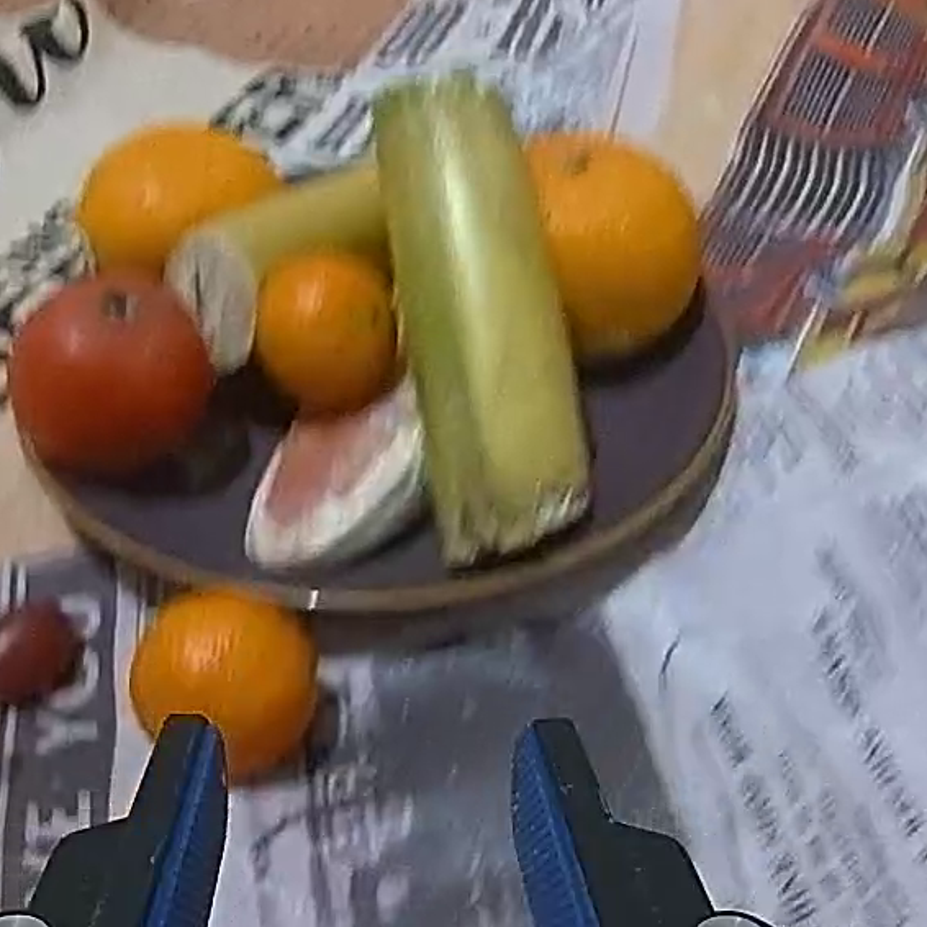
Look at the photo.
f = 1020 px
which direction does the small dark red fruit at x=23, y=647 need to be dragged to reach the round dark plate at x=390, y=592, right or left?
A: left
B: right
B
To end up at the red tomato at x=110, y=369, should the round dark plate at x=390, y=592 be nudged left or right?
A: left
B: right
A
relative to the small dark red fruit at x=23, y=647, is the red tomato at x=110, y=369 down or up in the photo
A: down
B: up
B
